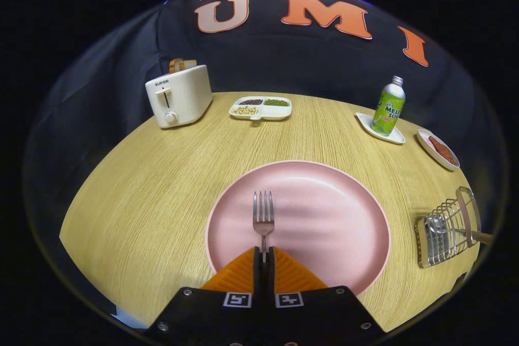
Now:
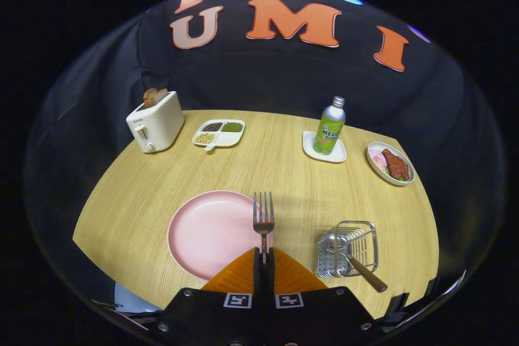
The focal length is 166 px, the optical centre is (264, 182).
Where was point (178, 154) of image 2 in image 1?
[209, 127]
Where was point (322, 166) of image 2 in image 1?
[387, 146]
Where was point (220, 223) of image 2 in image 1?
[297, 211]
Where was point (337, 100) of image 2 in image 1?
[397, 78]
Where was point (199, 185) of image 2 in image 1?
[250, 160]
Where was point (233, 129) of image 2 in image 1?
[279, 104]
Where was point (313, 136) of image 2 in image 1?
[368, 117]
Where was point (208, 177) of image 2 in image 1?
[260, 150]
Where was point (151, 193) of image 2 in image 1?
[171, 172]
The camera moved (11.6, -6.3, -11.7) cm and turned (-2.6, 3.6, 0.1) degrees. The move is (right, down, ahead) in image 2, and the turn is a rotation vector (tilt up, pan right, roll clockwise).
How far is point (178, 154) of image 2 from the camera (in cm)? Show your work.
Match in image 1: (209, 127)
Lens distortion: too large to triangulate
Estimated depth: about 45.4 cm
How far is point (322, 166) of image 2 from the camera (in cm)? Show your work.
Match in image 1: (387, 146)
Lens distortion: too large to triangulate
Estimated depth: about 43.5 cm
